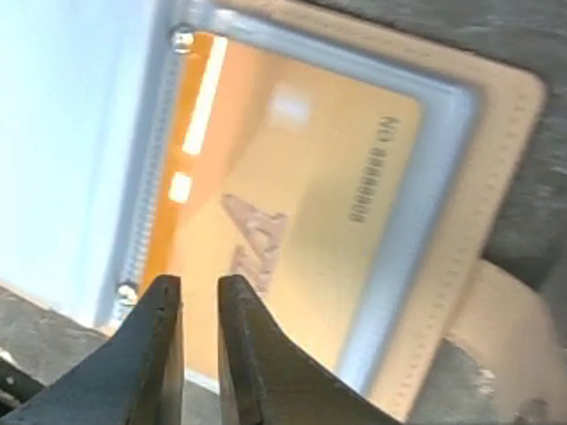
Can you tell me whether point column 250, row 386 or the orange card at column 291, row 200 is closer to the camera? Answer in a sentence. Of the two, point column 250, row 386 and the orange card at column 291, row 200, the one nearest the camera is point column 250, row 386.
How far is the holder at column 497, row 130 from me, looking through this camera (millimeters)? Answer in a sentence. In this image, the depth of the holder at column 497, row 130 is roughly 162 mm.
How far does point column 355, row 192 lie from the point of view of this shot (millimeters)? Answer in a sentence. Point column 355, row 192 has a depth from the camera of 171 mm.
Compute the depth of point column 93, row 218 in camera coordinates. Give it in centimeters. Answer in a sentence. From the lens, point column 93, row 218 is about 19.8 cm away.
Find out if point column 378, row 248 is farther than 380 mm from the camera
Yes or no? no
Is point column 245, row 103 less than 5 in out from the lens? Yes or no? no
